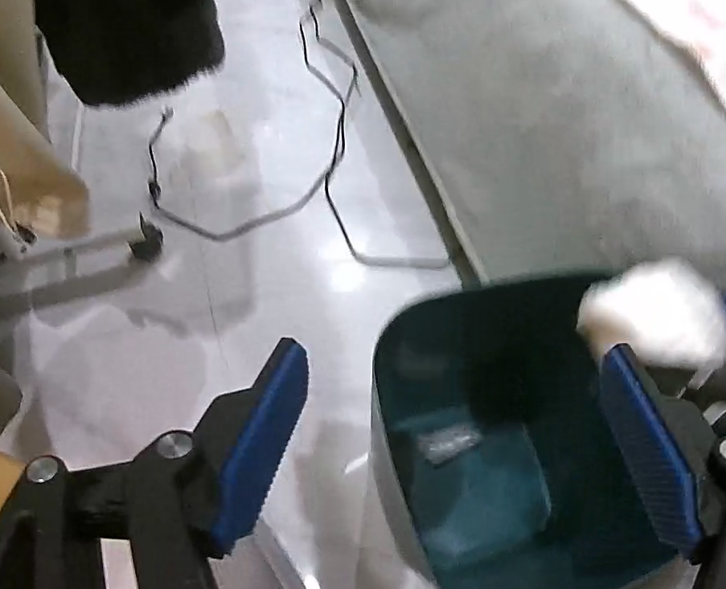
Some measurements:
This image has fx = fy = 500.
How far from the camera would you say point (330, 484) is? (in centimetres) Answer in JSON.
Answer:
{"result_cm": 52.8}
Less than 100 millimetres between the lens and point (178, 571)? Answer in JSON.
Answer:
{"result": true}
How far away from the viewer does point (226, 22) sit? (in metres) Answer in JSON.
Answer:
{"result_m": 0.903}
